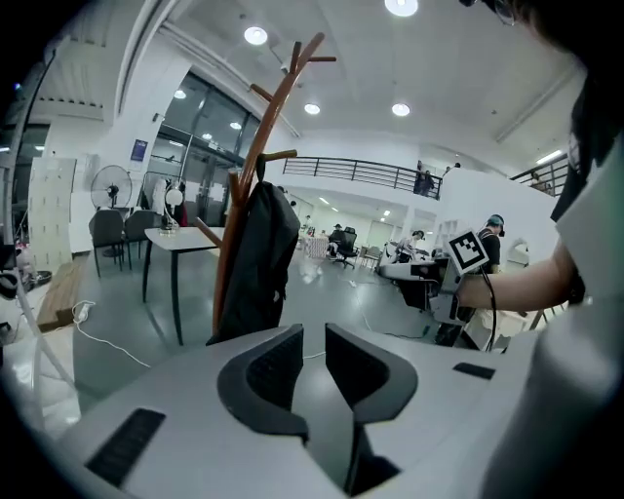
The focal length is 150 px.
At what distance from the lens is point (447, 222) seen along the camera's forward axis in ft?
9.113

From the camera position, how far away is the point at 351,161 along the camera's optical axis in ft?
16.273

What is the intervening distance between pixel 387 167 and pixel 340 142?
211.0 centimetres

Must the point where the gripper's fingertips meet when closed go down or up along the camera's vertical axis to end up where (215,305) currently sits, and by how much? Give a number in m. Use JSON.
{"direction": "down", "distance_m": 0.089}

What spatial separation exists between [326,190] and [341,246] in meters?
2.580

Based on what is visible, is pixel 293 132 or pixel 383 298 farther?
pixel 293 132

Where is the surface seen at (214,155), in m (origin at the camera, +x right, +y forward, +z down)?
(-2.943, 3.501, -2.923)

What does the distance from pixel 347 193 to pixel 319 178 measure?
130.9 centimetres

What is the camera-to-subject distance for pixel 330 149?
5.244 meters

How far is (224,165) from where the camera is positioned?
3945 millimetres

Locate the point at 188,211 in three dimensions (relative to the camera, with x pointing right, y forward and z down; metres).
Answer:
(-3.487, 3.396, -1.167)

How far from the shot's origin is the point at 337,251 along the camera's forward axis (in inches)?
163.87

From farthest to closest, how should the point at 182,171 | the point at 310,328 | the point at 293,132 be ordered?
the point at 293,132, the point at 182,171, the point at 310,328

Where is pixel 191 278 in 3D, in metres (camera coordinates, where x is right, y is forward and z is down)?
(-1.659, 1.696, 0.365)

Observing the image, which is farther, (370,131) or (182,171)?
(370,131)

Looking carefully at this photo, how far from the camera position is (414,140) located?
13.166 feet

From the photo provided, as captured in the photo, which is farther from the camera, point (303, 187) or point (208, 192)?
point (303, 187)

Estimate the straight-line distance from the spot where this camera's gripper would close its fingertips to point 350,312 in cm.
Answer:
205.1

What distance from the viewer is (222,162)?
3.842m

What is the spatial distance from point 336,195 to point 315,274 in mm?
3950

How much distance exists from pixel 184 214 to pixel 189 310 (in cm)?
317.6

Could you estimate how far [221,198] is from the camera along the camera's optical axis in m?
4.279

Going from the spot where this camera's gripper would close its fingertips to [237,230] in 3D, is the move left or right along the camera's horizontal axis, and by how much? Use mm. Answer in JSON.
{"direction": "left", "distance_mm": 174}

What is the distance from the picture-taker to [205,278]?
181.4 centimetres

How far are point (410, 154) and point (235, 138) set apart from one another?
6201 mm

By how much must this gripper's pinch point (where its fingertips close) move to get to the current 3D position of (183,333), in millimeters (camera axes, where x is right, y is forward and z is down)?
(-1056, 779, 620)

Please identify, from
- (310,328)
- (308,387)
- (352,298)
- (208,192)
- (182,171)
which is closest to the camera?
(308,387)
